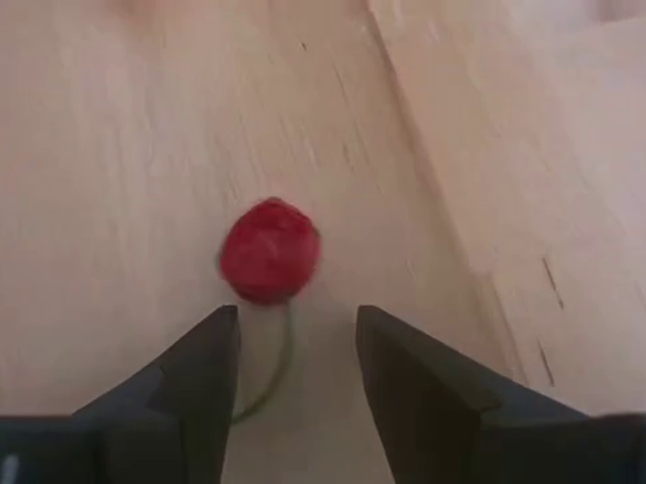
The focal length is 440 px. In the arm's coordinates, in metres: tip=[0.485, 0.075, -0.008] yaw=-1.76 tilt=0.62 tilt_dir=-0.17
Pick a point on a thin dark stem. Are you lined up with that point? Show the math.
Thin dark stem: pixel (279, 366)
Going straight down, the gripper lands at: (303, 319)
Gap right in the picture ≈ -0.006 m
Gap up in the picture ≈ -0.011 m
Picture right, in the arm's axes = (cos(yaw), sin(yaw)) = (cos(-1.76), sin(-1.76)) = (-0.188, -0.982)
Picture up, in the arm's axes = (-sin(yaw), cos(yaw)) = (0.982, -0.188)
Move = gap right · picture right + gap up · picture up = -0.006 · (-0.188, -0.982) + (-0.011) · (0.982, -0.188) = (-0.010, 0.008) m
New position = tip + move = (0.485, 0.075) + (-0.010, 0.008) = (0.475, 0.083) m
Length of the move = √((-0.010)² + 0.008²) = 0.013 m
Lined up (within 0.02 m)? 0.013 < 0.02, so yes
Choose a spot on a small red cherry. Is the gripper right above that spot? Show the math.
Small red cherry: pixel (271, 252)
Going straight down, the gripper lands at: (303, 319)
Gap right in the picture ≈ -0.008 m
Gap up in the picture ≈ 0.014 m
Picture right, in the arm's axes = (cos(yaw), sin(yaw)) = (cos(-1.76), sin(-1.76)) = (-0.188, -0.982)
Picture up, in the arm's axes = (-sin(yaw), cos(yaw)) = (0.982, -0.188)
Move = gap right · picture right + gap up · picture up = -0.008 · (-0.188, -0.982) + 0.014 · (0.982, -0.188) = (0.015, 0.005) m
New position = tip + move = (0.485, 0.075) + (0.015, 0.005) = (0.500, 0.080) m
Length of the move = √(0.015² + 0.005²) = 0.016 m
Lined up (within 0.02 m)? 0.016 < 0.02, so yes
